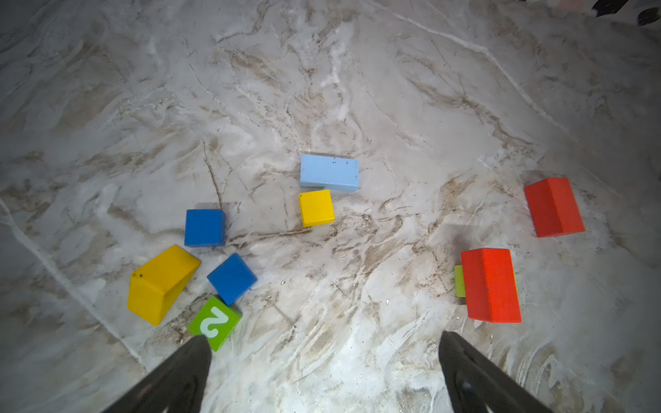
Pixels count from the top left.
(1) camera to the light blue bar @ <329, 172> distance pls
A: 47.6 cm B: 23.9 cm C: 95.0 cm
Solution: B
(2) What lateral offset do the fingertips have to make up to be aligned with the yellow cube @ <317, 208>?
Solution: 0.7 cm to the left
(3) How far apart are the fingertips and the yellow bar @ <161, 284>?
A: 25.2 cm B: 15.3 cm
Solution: B
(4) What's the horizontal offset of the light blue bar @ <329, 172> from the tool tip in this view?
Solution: 0.5 cm to the right
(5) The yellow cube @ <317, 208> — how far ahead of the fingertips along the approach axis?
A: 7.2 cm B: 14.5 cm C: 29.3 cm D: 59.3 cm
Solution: B
